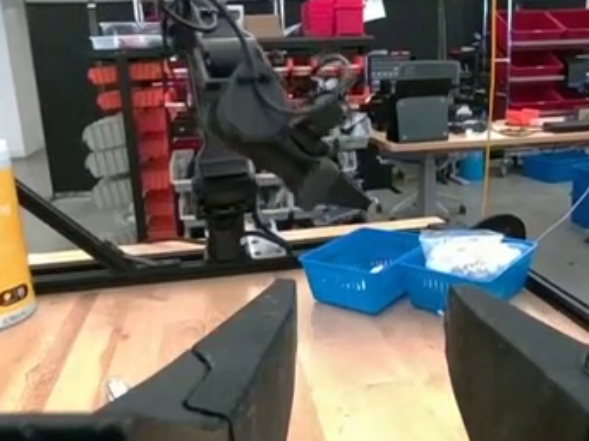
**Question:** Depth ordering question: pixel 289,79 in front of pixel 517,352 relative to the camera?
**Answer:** No.

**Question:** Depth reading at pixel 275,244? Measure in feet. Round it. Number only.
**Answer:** 3

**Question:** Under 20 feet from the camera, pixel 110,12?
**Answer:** Yes.

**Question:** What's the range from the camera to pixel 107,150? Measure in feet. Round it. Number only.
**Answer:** 9

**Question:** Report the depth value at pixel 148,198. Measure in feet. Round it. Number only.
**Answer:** 9

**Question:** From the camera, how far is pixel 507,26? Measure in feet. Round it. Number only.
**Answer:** 14

